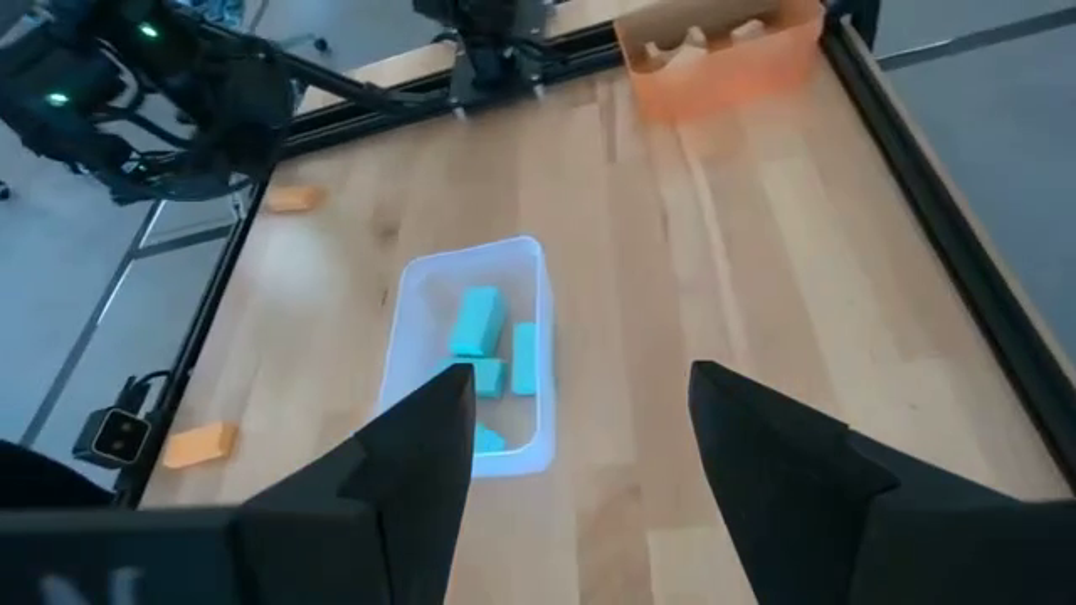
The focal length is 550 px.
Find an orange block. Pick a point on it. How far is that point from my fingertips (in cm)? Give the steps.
Where the fingertips would meet: pixel (588, 394), depth: about 10.9 cm
Orange block: pixel (204, 444), depth: about 51.6 cm
Ahead = object depth - fingertip depth = 51.6 - 10.9 = 40.7 cm
Right of the fingertips: about -32.7 cm
Down from the fingertips: about 11.8 cm
Straight-line distance = sqrt(ahead^2 + right^2 + down^2) = sqrt(40.7^2 + (-32.7)^2 + 11.8^2) = 53.5 cm
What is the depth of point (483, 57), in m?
0.677
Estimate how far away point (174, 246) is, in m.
2.430
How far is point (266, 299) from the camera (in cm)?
63.0
